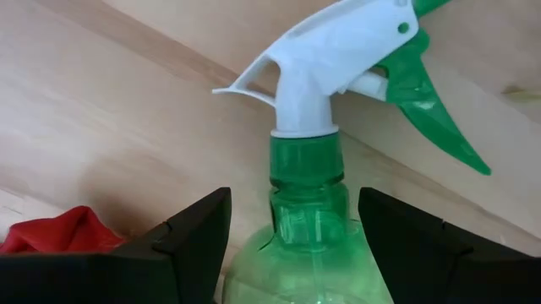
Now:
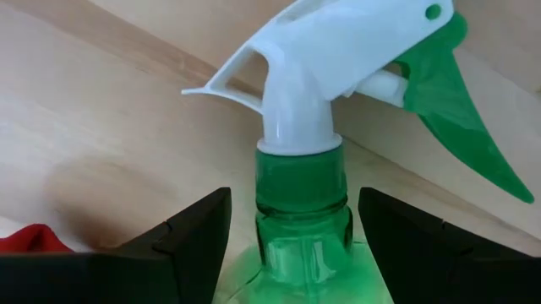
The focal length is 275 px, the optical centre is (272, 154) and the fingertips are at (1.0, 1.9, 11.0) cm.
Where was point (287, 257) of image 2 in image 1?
[295, 224]
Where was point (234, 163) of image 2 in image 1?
[253, 154]
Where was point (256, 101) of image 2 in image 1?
[271, 98]
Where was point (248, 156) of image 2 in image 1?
[264, 144]
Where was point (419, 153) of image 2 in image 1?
[404, 145]
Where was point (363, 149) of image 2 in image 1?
[359, 142]
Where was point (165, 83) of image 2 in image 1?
[197, 87]
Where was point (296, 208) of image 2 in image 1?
[301, 180]
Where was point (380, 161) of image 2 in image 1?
[373, 153]
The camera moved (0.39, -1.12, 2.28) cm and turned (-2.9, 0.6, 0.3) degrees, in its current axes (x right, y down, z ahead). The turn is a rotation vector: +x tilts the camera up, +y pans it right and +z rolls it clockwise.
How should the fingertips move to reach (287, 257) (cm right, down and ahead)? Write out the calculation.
In image 1: (295, 224)
Lens distortion: small
Without the rotation = (295, 224) rotated by (2.9, -0.6, -0.3) degrees = (292, 209)
Disparity in y = 209 − 257 = -48 px
Pixels from centre = 209 − 154 = 55 px
Depth = (focal length × move down − pixels from centre × move ahead) ÷ disparity = (275 × (-1.12) − 55 × 2.28) ÷ (-48) = (-308 − 125.4) ÷ (-48) = -433.4 ÷ (-48) = 9.0 cm
Right of the camera = (x − centre x) × depth ÷ focal length = (287 − 272) × 9.0 ÷ 275 = 0.5 cm
Down from the camera = (y − centre y) × depth ÷ focal length = (257 − 154) × 9.0 ÷ 275 = 3.4 cm
Offset = (right, down, depth) − fingertips = (0.5, 3.4, 9.0) − (1.0, 1.9, 11.0) = (-0.5, 1.5, -2.0) cm
Between the fingers? yes
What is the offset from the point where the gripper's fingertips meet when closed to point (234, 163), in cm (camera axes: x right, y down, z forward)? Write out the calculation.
In image 1: (253, 154)
Lens distortion: small
Without the rotation = (253, 154) rotated by (2.9, -0.6, -0.3) degrees = (250, 140)
Disparity in y = 140 − 163 = -23 px
Pixels from centre = 140 − 154 = -14 px
Depth = (focal length × move down − pixels from centre × move ahead) ÷ disparity = (275 × (-1.12) − (-14) × 2.28) ÷ (-23) = (-308 − (-31.92)) ÷ (-23) = -276.08 ÷ (-23) = 12.0 cm
Right of the camera = (x − centre x) × depth ÷ focal length = (234 − 272) × 12.0 ÷ 275 = -1.7 cm
Down from the camera = (y − centre y) × depth ÷ focal length = (163 − 154) × 12.0 ÷ 275 = 0.4 cm
Offset = (right, down, depth) − fingertips = (-1.7, 0.4, 12.0) − (1.0, 1.9, 11.0) = (-2.7, -1.5, 1.0) cm
Between the fingers? maybe
